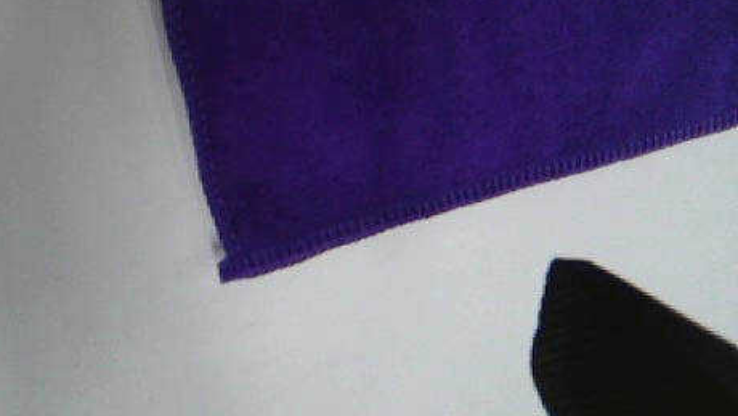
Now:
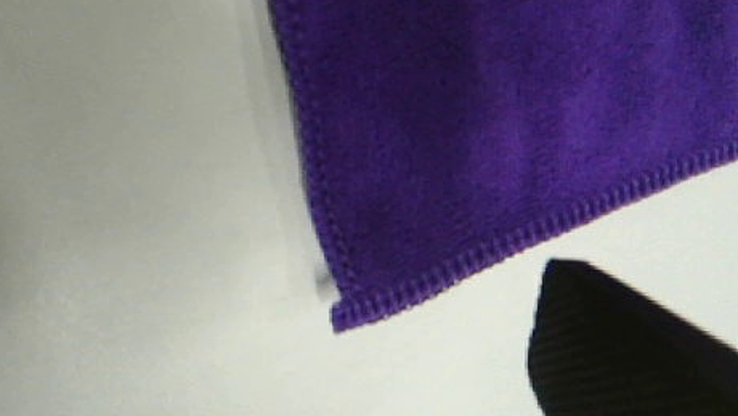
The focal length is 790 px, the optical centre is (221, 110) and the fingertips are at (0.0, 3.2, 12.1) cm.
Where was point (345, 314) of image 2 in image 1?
[228, 268]
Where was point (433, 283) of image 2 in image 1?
[299, 251]
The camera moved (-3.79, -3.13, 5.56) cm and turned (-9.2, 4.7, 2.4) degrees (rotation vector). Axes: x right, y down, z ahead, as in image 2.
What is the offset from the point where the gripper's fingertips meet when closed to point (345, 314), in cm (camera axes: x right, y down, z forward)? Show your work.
Match in image 1: (228, 268)
Lens distortion: small
Corrected for the turn = (228, 268) rotated by (9.2, -4.7, -2.4) degrees = (167, 140)
Shift in x = 167 - 345 = -178 px
Pixels from centre = 167 - 221 = -54 px
Depth = (focal length * move right - pixels from centre * move ahead) / shift = (790 * (-3.79) - (-54) * 5.56) / (-178) = (-2994.1 - (-300.24)) / (-178) = -2693.86 / (-178) = 15.1 cm
Right of the camera = (x - centre x) * depth / focal length = (345 - 221) * 15.1 / 790 = 2.4 cm
Down from the camera = (y - centre y) * depth / focal length = (314 - 110) * 15.1 / 790 = 3.9 cm
Offset = (right, down, depth) - fingertips = (2.4, 3.9, 15.1) - (0.0, 3.2, 12.1) = (2.4, 0.7, 3.0) cm
Between the fingers? no
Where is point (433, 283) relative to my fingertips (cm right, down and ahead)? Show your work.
Match in image 1: (299, 251)
Lens distortion: small
Corrected for the turn = (299, 251) rotated by (9.2, -4.7, -2.4) degrees = (236, 120)
Shift in x = 236 - 433 = -197 px
Pixels from centre = 236 - 221 = 15 px
Depth = (focal length * move right - pixels from centre * move ahead) / shift = (790 * (-3.79) - 15 * 5.56) / (-197) = (-2994.1 - 83.4) / (-197) = -3077.5 / (-197) = 15.6 cm
Right of the camera = (x - centre x) * depth / focal length = (433 - 221) * 15.6 / 790 = 4.2 cm
Down from the camera = (y - centre y) * depth / focal length = (283 - 110) * 15.6 / 790 = 3.4 cm
Offset = (right, down, depth) - fingertips = (4.2, 3.4, 15.6) - (0.0, 3.2, 12.1) = (4.2, 0.2, 3.5) cm
Between the fingers? no
